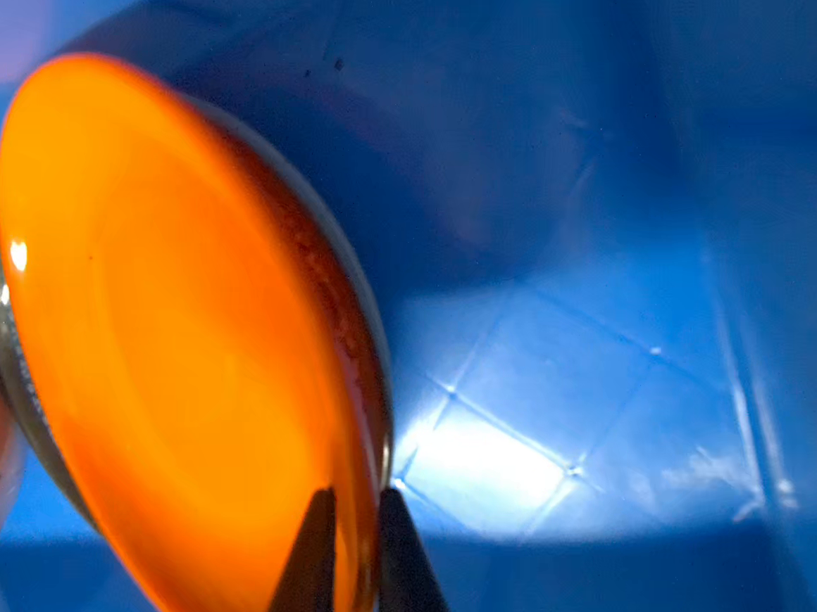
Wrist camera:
wrist-cam end effector alignment to the orange plate at (172,305) (centimeters):
left 5, up 1
forward reach from the jaw tips to the orange plate at (172,305) (centimeters):
5
